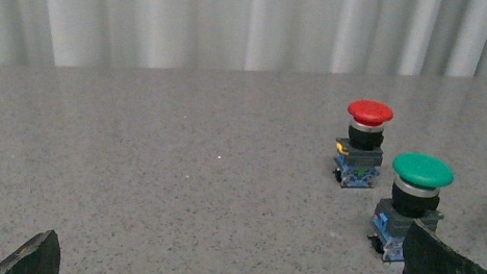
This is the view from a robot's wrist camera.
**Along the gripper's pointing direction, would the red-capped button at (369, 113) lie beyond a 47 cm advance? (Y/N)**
N

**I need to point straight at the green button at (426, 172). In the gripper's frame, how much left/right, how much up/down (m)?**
0.152 m right and 0.080 m down

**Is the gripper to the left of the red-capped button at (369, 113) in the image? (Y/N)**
Y

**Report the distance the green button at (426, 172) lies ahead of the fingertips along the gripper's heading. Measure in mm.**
155 mm

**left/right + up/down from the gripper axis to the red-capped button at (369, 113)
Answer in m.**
0.150 m right and 0.079 m down

